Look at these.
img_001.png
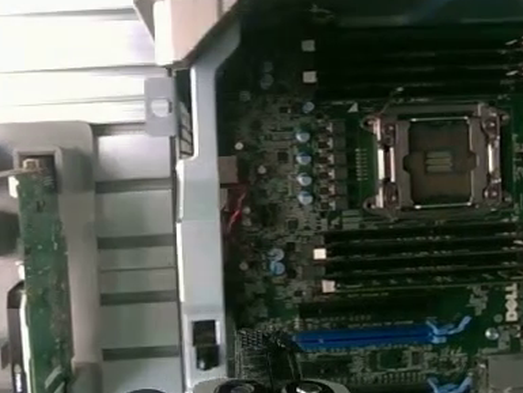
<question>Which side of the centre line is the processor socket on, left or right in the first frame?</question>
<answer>right</answer>
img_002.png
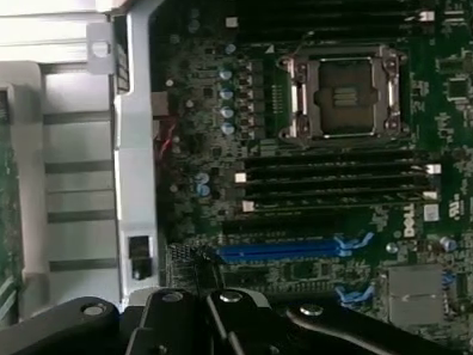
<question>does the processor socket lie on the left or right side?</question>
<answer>right</answer>
